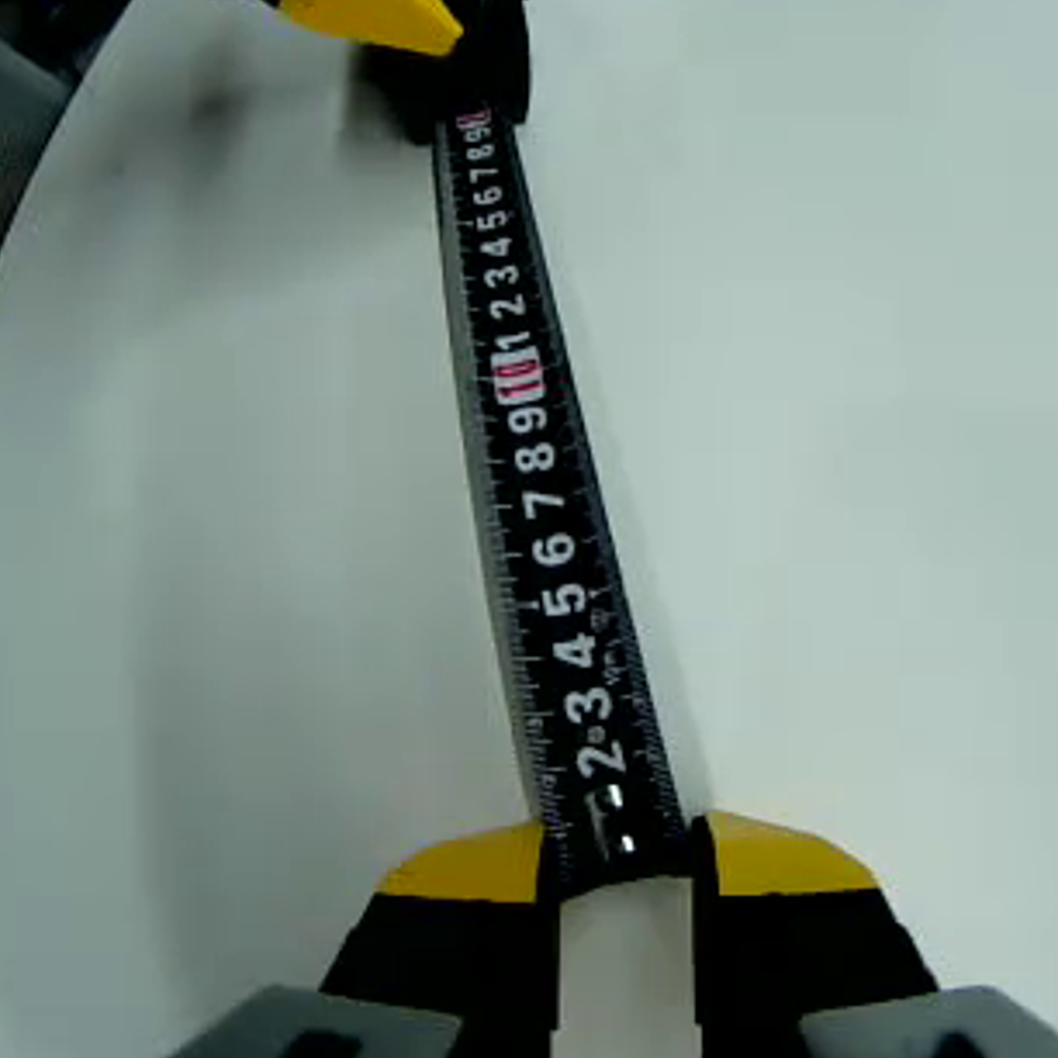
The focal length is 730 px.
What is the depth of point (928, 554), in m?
0.145
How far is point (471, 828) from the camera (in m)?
0.126
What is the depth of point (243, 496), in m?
0.156
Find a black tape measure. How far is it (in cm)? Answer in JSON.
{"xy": [589, 731], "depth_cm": 11.6}
